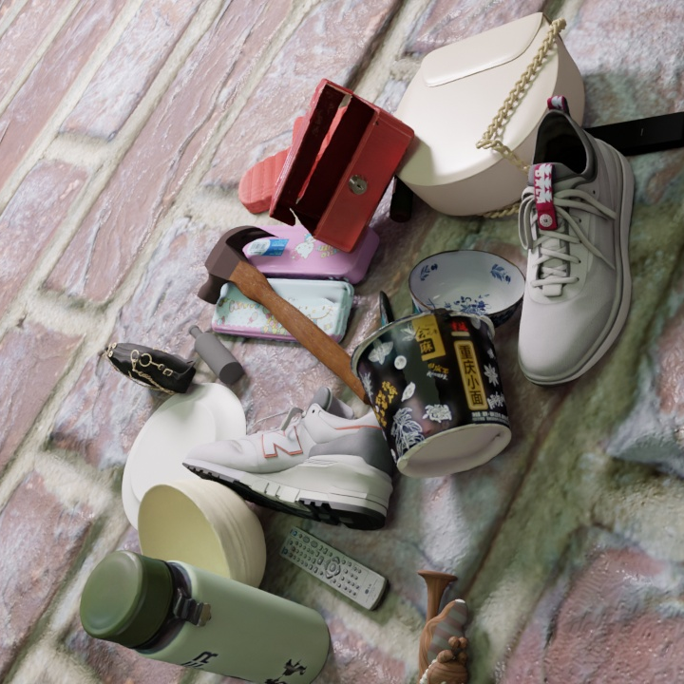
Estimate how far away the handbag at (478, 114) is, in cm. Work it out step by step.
Opposite edges: (495, 26), (495, 218)
Physical span parallel to the image plane ≈ 20.3 cm
Span in the image = 218 - 26 = 192 px
Focal length ≈ 870 px
Depth = focal length · physical span / span in the image = 870 · 20.3 / 192 = 92.0 cm
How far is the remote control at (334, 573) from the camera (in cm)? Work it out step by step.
Opposite edges: (284, 539), (383, 597)
Physical span parallel to the image plane ≈ 10.8 cm
Span in the image = √((383 - 284)² + (597 - 539)²) = 115 px
Depth = focal length · physical span / span in the image = 870 · 10.8 / 115 = 81.7 cm
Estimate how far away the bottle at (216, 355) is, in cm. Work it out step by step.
Opposite edges: (191, 327), (238, 381)
Physical span parallel to the image plane ≈ 8.7 cm
Span in the image = √((238 - 191)² + (381 - 327)²) = 72 px
Depth = focal length · physical span / span in the image = 870 · 8.7 / 72 = 105.1 cm
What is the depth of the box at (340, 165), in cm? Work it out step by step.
Opposite edges: (374, 105), (309, 233)
Physical span parallel to the image plane ≈ 15.7 cm
Span in the image = √((374 - 309)² + (233 - 105)²) = 144 px
Depth = focal length · physical span / span in the image = 870 · 15.7 / 144 = 94.9 cm
